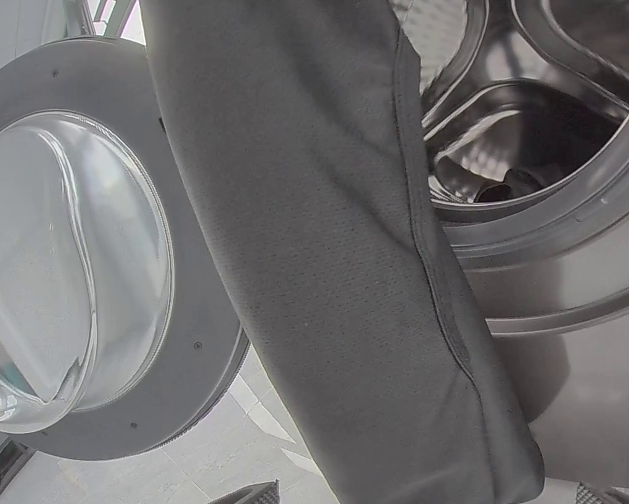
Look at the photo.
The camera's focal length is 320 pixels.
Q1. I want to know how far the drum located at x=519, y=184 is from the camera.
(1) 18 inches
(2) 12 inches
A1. 2

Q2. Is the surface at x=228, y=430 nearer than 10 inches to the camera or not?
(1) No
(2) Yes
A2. 1

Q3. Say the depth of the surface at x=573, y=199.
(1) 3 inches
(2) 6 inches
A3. 2

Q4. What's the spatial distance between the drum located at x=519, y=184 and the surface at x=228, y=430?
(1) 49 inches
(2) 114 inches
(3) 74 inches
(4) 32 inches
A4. 4

